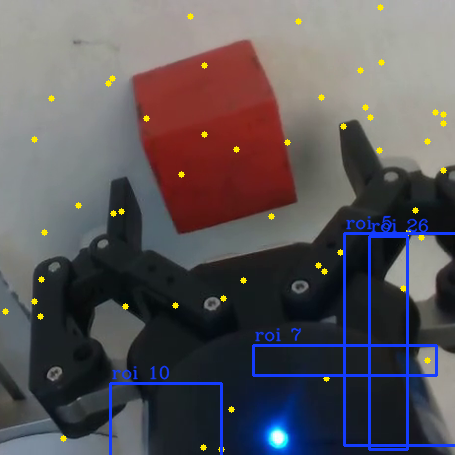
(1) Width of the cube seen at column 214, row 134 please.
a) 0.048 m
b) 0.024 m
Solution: a) 0.048 m
